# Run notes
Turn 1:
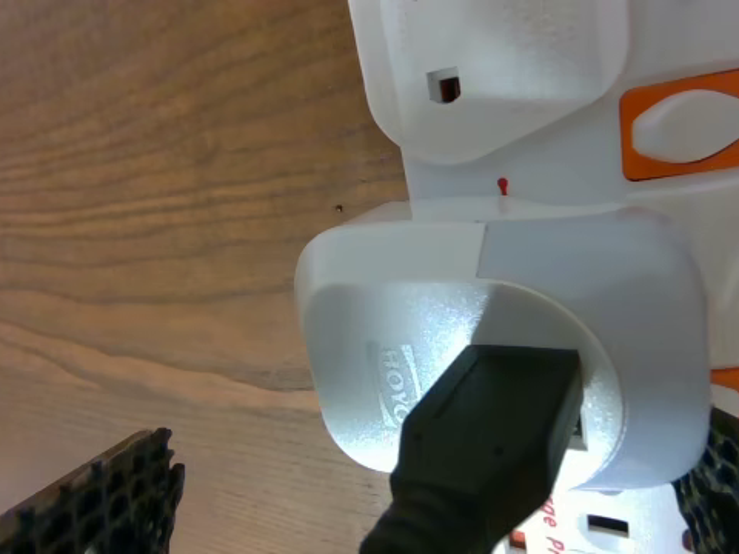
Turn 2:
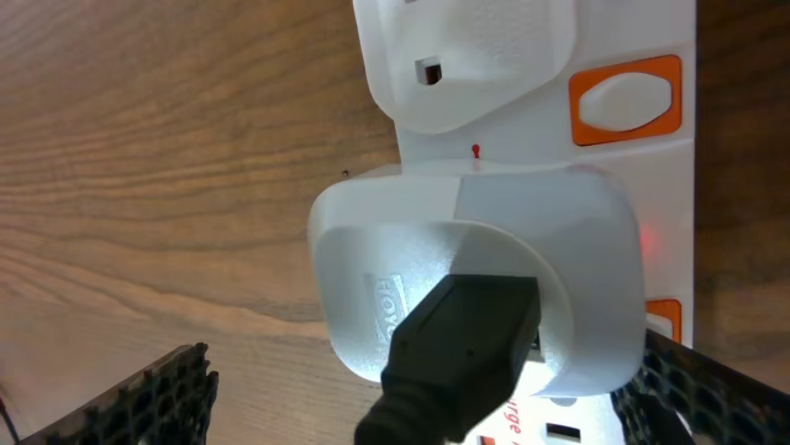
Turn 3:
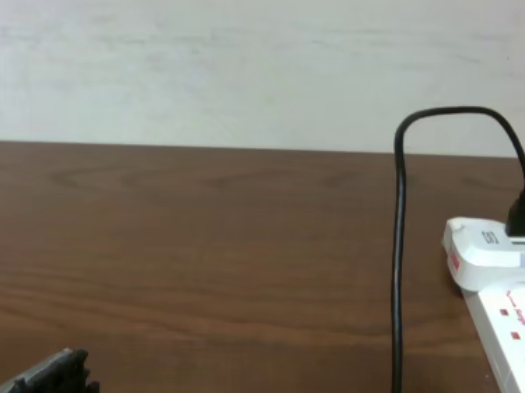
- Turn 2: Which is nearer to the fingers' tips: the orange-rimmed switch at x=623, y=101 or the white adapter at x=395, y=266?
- The white adapter
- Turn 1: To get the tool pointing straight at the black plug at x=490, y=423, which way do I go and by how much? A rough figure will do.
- Right: 1 centimeter; up: 3 centimeters
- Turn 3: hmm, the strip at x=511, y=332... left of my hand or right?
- Right
